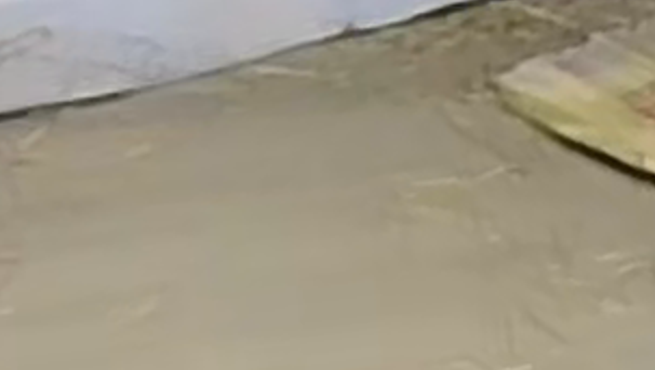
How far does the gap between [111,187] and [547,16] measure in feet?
0.97

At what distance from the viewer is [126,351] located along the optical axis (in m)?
0.71

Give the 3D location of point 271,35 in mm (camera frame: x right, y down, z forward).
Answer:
(-30, -81, 948)

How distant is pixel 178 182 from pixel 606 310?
8.24 inches

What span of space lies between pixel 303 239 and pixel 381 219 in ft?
0.13

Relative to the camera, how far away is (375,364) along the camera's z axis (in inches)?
27.95

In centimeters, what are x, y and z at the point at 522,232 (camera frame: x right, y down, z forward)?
(9.0, 2.2, 79.6)

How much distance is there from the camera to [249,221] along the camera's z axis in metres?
0.79

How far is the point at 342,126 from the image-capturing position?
859mm

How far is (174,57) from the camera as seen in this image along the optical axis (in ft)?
3.09

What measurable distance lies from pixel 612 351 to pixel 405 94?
22.2 cm

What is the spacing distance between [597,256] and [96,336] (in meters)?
0.23

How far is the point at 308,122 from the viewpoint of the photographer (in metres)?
0.86

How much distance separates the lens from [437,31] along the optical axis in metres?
0.96

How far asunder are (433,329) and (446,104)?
0.618ft

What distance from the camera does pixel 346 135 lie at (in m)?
0.85

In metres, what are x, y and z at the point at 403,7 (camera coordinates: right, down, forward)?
(0.043, -0.099, 0.971)

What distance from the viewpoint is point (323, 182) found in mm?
816
